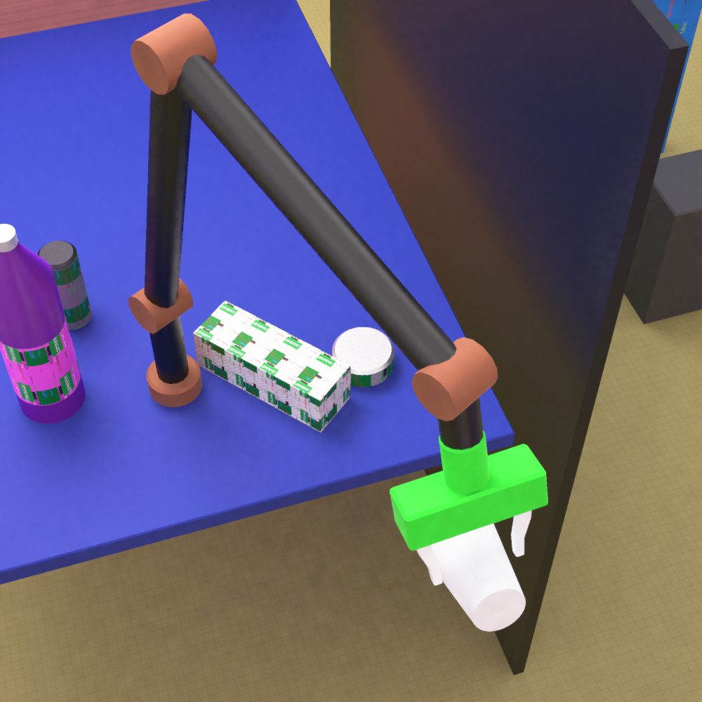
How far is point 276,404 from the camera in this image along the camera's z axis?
63.28 inches

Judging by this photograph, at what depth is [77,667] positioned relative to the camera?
2210 mm

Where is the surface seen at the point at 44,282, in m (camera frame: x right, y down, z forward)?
(-0.365, -0.081, 1.433)

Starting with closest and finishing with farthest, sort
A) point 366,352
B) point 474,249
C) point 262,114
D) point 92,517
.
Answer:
point 92,517
point 366,352
point 474,249
point 262,114

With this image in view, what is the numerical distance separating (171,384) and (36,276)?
257mm

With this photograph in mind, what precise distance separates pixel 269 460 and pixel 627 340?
1374mm

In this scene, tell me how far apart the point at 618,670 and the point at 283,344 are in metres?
1.034

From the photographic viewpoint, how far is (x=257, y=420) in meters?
1.603

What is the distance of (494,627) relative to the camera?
4.108ft

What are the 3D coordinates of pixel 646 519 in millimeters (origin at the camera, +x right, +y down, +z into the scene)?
(592, 337, 2417)

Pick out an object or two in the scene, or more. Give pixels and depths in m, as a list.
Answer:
- cup [481,578]: 1.237 m
- box [273,365]: 1.573 m

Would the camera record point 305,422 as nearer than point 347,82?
Yes

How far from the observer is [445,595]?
2307 mm

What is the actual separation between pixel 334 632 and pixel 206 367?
805mm

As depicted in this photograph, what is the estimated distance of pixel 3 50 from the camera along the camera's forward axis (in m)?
2.114

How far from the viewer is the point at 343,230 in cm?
111.0

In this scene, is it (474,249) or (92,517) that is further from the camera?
(474,249)

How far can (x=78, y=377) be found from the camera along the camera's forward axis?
1586 mm
